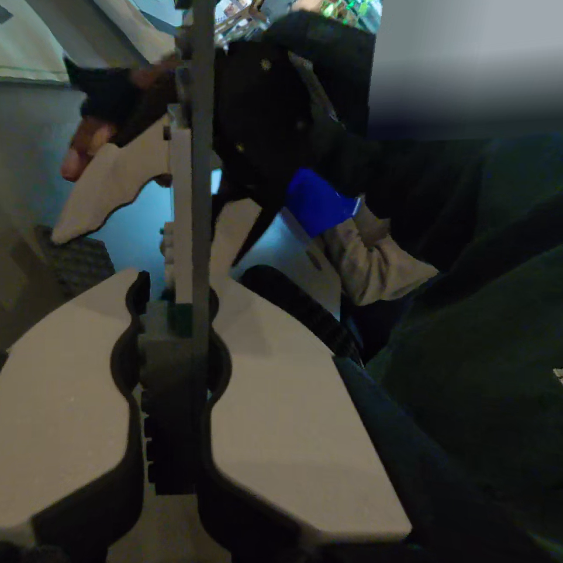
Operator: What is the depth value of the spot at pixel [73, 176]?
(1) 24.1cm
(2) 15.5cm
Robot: 1
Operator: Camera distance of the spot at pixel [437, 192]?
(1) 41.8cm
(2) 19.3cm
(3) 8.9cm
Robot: 1
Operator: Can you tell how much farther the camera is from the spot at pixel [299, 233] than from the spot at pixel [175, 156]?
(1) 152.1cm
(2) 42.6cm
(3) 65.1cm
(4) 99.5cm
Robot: 3
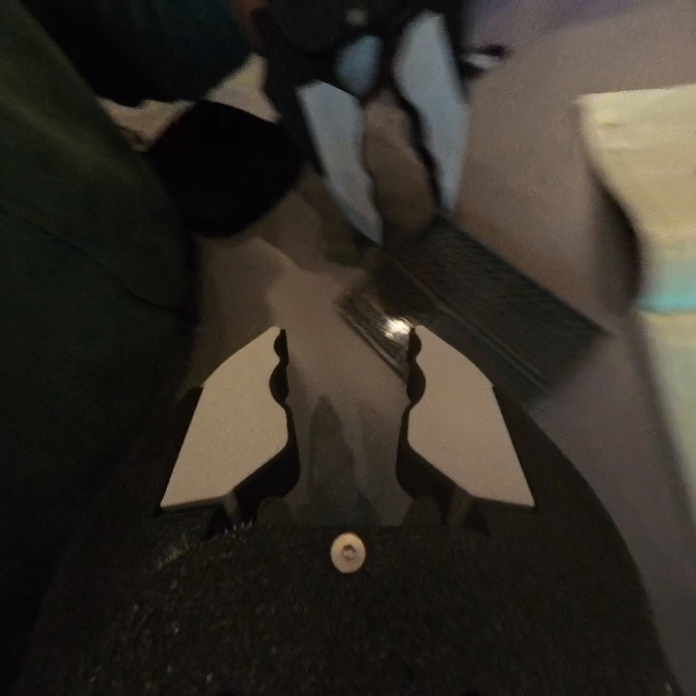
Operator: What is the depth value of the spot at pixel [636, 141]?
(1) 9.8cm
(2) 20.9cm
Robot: 2
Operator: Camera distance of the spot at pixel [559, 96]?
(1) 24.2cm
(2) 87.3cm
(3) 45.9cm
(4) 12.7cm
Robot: 1
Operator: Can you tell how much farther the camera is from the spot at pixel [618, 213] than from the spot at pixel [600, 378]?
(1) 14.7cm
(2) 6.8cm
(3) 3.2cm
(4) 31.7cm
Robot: 3
